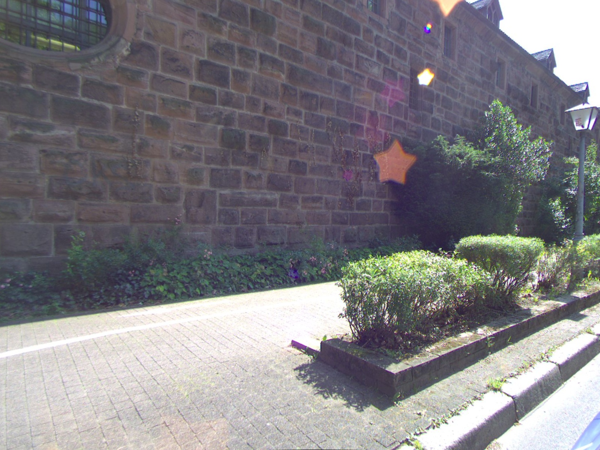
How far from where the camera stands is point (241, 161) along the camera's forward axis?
7.96 metres

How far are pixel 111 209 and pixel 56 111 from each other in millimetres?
1632

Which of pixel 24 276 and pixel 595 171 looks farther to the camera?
pixel 595 171

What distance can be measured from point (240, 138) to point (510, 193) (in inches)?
374

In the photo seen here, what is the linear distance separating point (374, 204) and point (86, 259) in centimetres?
742

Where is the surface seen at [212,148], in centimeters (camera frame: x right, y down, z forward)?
(-175, -148, 755)

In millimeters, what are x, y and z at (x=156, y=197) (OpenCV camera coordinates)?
(-2605, -483, 6953)

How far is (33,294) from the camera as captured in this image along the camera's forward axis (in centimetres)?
547

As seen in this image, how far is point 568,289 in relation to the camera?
583cm

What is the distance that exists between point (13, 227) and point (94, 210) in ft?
3.48

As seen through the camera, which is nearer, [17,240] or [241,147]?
[17,240]

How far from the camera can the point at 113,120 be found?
21.2 feet

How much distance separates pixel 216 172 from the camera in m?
7.60

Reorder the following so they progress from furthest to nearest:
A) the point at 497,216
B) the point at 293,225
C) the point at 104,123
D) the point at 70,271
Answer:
the point at 497,216
the point at 293,225
the point at 104,123
the point at 70,271

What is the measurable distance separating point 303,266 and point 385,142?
5.41 metres

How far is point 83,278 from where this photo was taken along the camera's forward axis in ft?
17.1

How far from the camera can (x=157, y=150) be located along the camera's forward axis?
6.88m

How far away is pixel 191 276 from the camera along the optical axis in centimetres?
607

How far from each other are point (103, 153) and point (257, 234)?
333 cm

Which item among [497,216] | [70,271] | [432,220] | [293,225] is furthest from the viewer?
[497,216]

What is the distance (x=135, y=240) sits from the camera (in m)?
6.33

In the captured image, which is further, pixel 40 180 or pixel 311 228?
pixel 311 228

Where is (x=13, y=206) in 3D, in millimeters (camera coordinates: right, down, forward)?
(-4172, -264, 5663)
